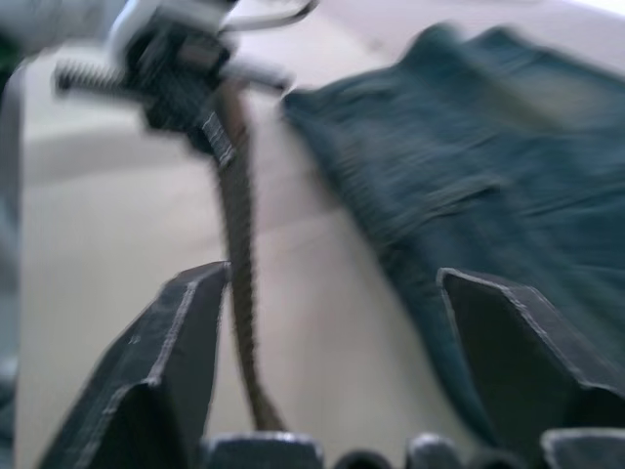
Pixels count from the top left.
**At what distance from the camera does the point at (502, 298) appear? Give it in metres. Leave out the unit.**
0.08

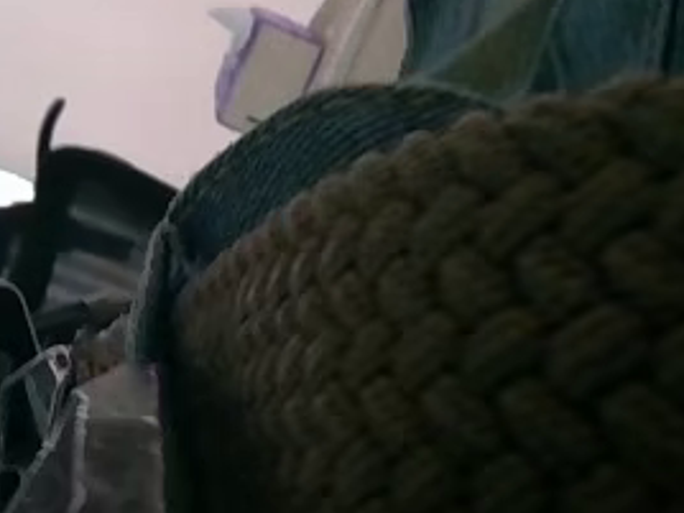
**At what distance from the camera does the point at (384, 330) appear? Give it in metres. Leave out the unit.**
0.07

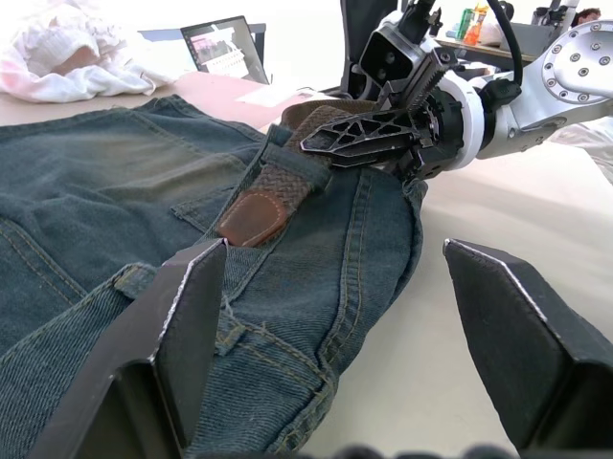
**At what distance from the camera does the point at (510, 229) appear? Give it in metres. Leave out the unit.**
0.29

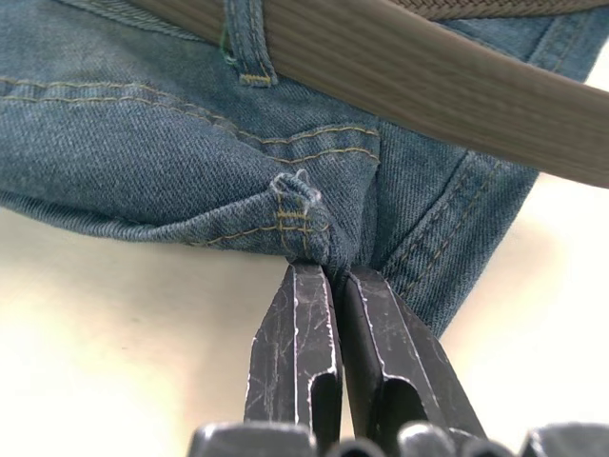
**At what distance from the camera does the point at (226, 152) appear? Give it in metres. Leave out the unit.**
0.09

